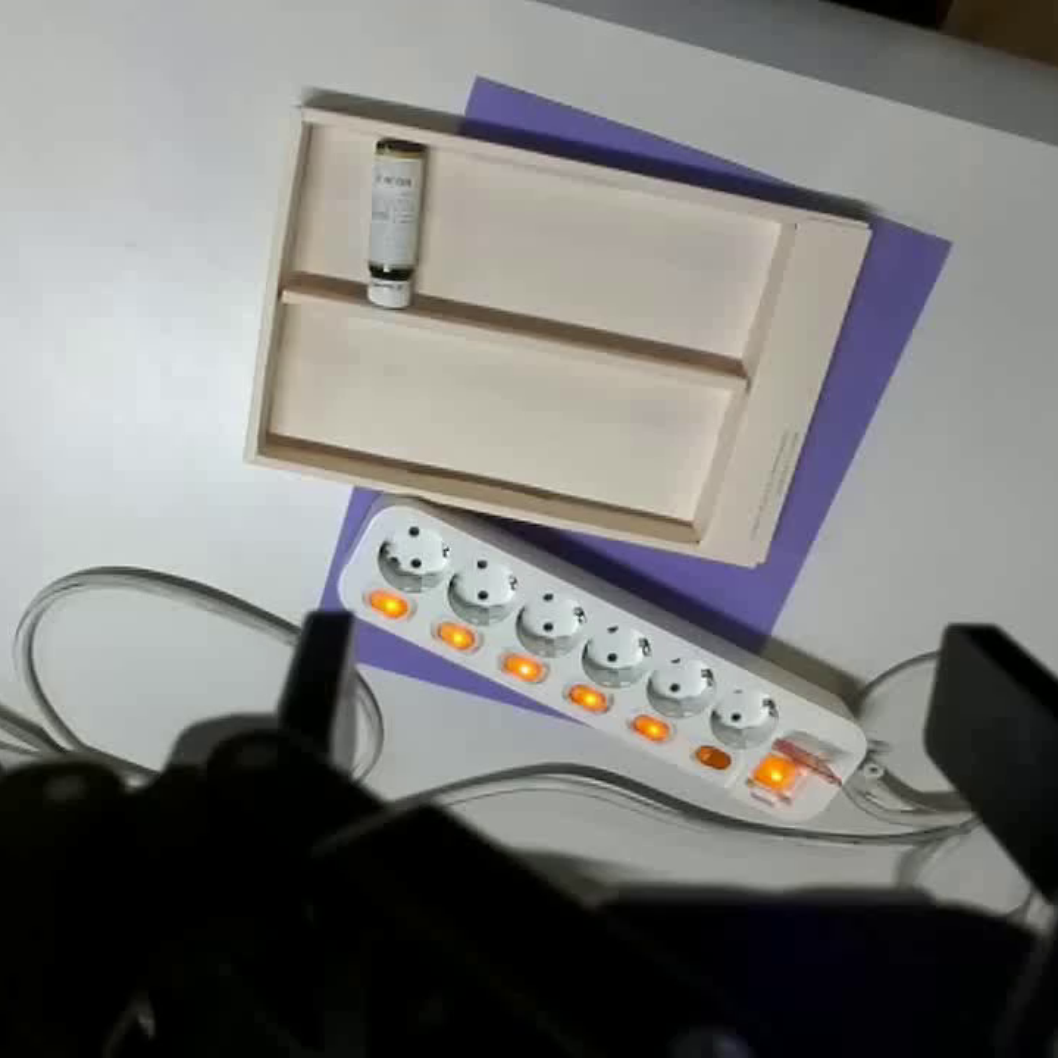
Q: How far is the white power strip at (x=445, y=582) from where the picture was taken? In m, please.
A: 0.586
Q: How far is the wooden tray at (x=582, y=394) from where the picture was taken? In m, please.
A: 0.567
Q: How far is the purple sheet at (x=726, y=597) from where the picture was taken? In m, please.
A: 0.625
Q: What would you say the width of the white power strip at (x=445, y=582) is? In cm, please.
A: 7.9
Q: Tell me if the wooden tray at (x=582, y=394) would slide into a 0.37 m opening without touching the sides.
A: Yes.
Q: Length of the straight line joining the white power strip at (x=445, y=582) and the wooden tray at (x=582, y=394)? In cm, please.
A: 12.4
